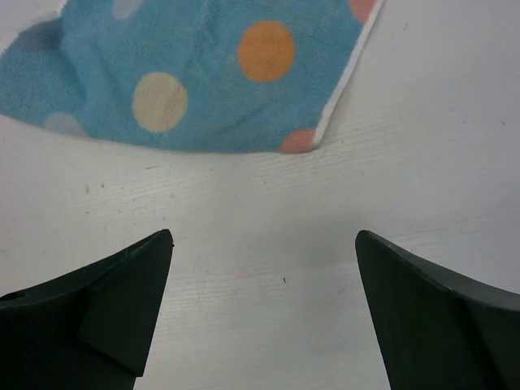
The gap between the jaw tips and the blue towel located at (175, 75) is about 177 mm.
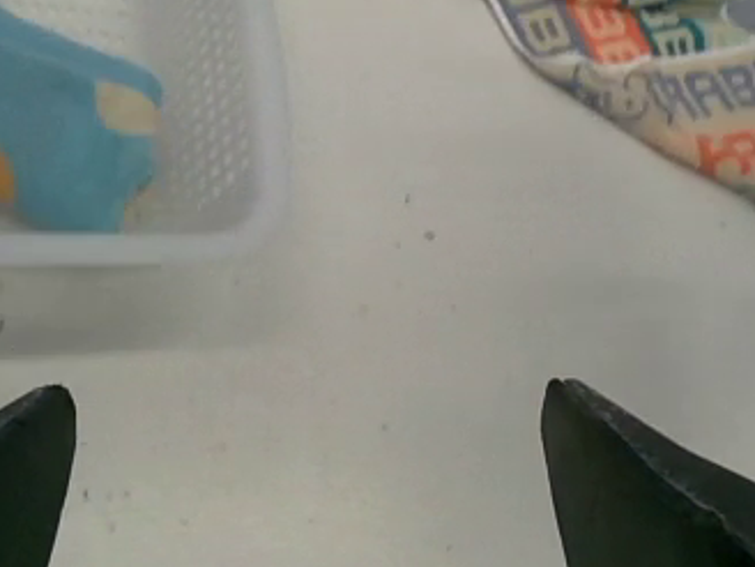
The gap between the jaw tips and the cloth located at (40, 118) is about 308 mm.
